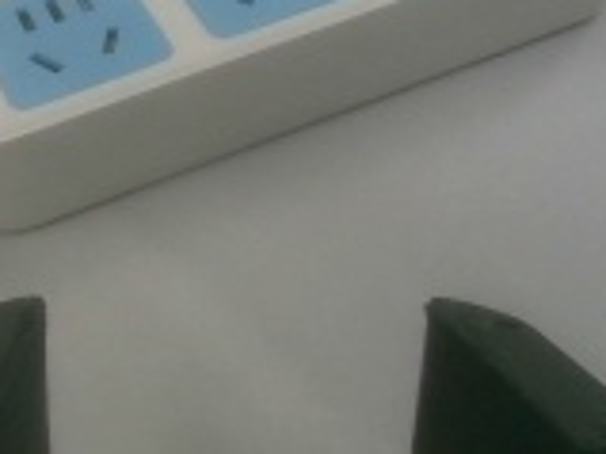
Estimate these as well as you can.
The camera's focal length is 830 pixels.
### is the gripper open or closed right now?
it's open

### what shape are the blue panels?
they look like squares or rectangles with rounded corners.

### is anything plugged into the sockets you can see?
no, they're empty

### Pick the farther one: the strip seen at 249,20 or the point at 489,40.
The point at 489,40.

